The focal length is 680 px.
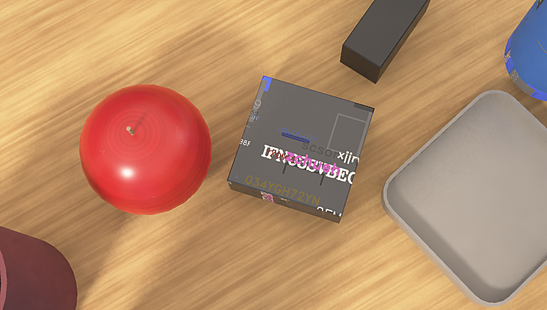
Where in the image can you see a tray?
(478, 199)

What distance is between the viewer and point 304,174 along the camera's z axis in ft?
1.45

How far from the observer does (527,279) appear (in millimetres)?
437

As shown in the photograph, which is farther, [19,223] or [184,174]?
[19,223]

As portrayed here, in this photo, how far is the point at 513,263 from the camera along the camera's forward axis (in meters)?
0.45

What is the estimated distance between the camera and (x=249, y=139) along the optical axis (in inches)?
17.65

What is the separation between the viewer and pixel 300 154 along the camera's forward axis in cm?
44.5

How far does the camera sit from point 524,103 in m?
0.48

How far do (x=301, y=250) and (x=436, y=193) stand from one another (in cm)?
9.9

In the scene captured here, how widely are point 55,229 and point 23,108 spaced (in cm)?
9.3

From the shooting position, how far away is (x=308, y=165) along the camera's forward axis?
17.43 inches

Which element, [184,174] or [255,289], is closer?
[184,174]

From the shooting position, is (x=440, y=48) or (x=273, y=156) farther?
(x=440, y=48)

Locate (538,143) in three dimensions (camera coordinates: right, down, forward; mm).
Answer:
(182, -8, 469)

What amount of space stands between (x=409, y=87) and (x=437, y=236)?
0.11m

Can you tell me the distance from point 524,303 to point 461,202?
0.08 metres

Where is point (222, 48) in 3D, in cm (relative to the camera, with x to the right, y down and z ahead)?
(-3.7, -7.8, 49.8)

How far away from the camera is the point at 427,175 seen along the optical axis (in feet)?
1.53

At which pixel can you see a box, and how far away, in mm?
(300, 148), 445 mm
